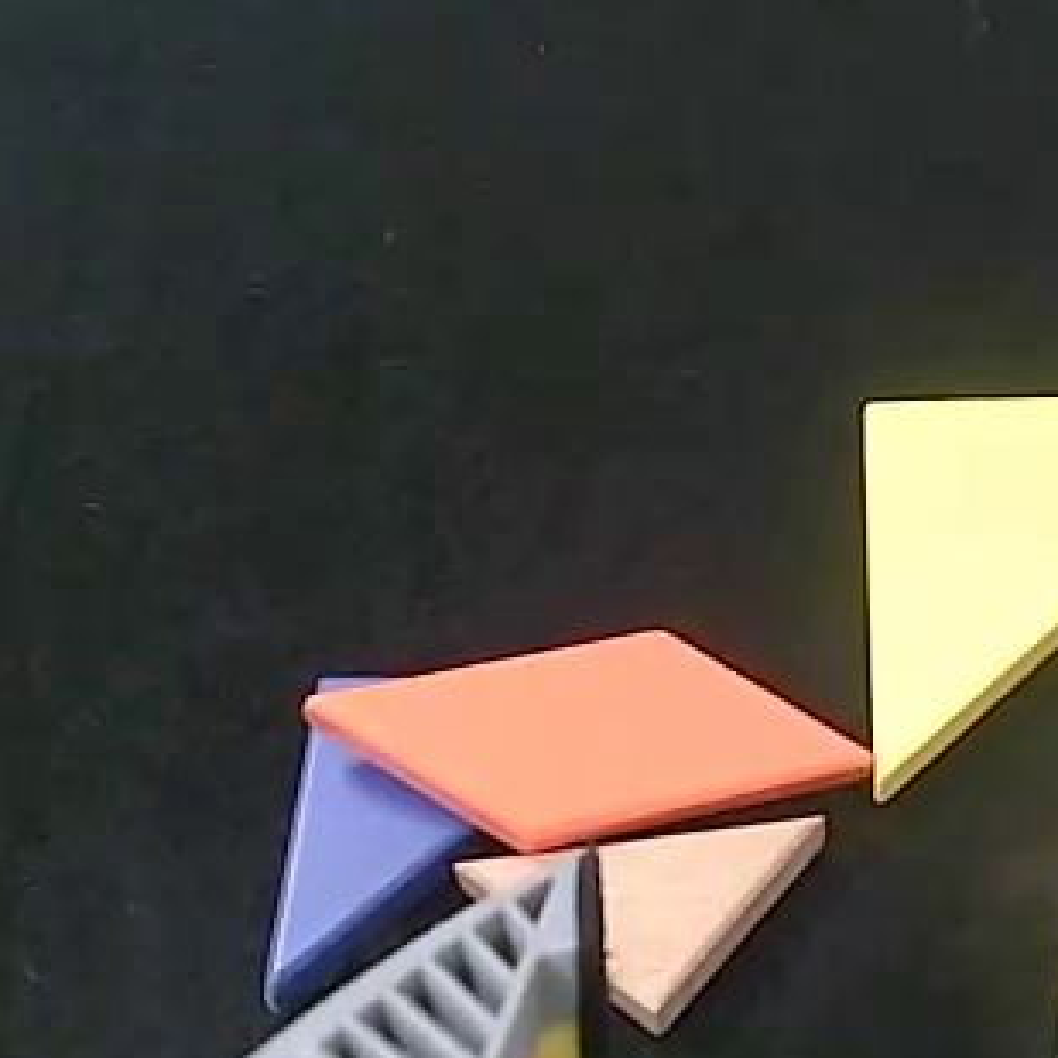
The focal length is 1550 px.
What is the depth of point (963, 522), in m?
0.23
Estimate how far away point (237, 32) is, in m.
0.33
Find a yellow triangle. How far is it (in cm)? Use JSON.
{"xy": [1039, 529], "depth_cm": 22.7}
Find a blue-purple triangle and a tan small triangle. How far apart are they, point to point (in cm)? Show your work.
Blue-purple triangle: at (354, 867), depth: about 20.1 cm
Tan small triangle: at (693, 895), depth: about 19.6 cm
Difference in the image plane: about 4.4 cm
Depth difference = 20.1 - 19.6 = 0.5 cm
Distance = sqrt(difference in the image plane^2 + depth difference^2) = sqrt(4.4^2 + 0.5^2) = 4.4 cm
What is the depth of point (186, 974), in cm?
20.4
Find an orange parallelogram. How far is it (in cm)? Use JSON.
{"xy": [587, 737], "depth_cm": 20.3}
